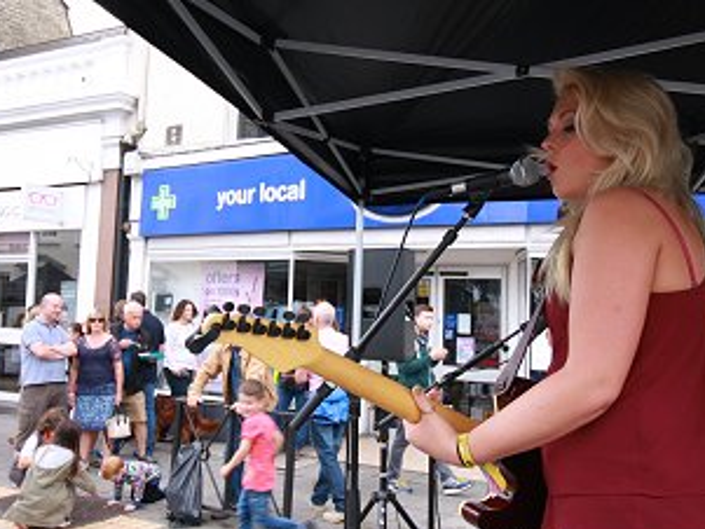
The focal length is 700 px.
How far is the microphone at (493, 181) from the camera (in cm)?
228.9
